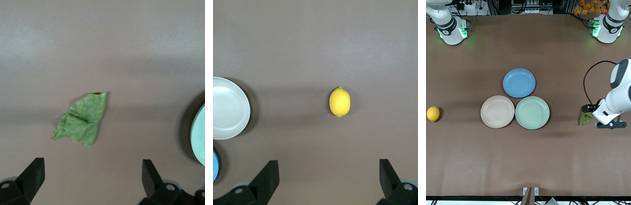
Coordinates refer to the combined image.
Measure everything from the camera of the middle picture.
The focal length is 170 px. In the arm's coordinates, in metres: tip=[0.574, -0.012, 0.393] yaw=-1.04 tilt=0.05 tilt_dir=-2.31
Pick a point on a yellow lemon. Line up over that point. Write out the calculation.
Yellow lemon: pixel (339, 102)
Spot straight below the gripper: (334, 101)
Gap right in the picture ≈ 0.016 m
Gap up in the picture ≈ -0.004 m
Picture right, in the arm's axes = (cos(yaw), sin(yaw)) = (cos(-1.04), sin(-1.04)) = (0.506, -0.862)
Picture up, in the arm's axes = (-sin(yaw), cos(yaw)) = (0.862, 0.506)
Move = gap right × picture right + gap up × picture up = 0.016 × (0.506, -0.862) + (-0.004) × (0.862, 0.506) = (0.005, -0.016) m
Goal = tip + move = (0.574, -0.012) + (0.005, -0.016) = (0.579, -0.028) m
Length of the move = √(0.005² + (-0.016)²) = 0.017 m
Already lined up (within 0.02 m)? 0.017 < 0.02, so yes
